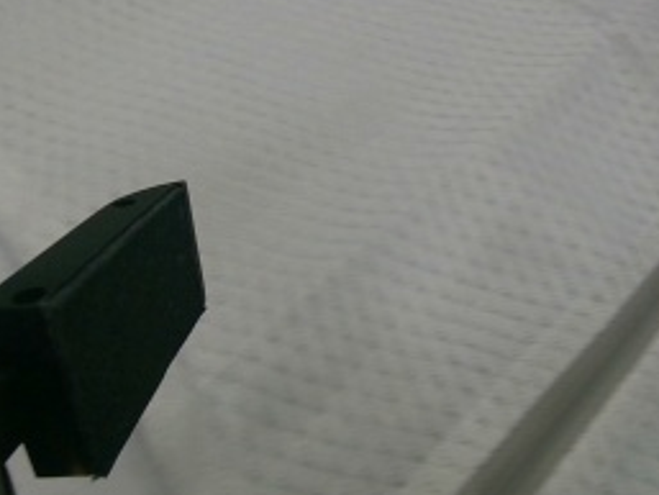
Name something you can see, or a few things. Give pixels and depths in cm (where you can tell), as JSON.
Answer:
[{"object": "strip", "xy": [624, 314], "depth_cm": 14.6}, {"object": "mesh", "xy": [370, 175]}]

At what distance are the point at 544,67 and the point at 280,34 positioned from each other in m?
0.098

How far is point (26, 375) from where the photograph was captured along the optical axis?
2.79 inches

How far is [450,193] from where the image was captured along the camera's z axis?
0.169 metres

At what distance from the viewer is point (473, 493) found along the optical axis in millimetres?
127

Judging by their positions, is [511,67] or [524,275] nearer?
[524,275]

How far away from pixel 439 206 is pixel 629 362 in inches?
2.70

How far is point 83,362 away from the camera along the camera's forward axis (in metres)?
0.073

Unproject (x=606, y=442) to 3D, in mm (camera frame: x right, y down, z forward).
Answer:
(68, 48, 131)

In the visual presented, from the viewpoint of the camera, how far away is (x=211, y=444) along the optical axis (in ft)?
0.449

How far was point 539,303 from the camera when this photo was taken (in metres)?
0.150

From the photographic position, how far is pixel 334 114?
0.610 ft

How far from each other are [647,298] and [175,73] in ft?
0.552

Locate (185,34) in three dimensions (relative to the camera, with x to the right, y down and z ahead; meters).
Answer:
(-0.051, -0.077, 0.207)

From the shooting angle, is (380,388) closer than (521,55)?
Yes

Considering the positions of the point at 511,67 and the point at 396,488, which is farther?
the point at 511,67

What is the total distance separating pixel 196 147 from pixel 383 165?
5.9cm

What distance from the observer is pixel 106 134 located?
7.27 inches
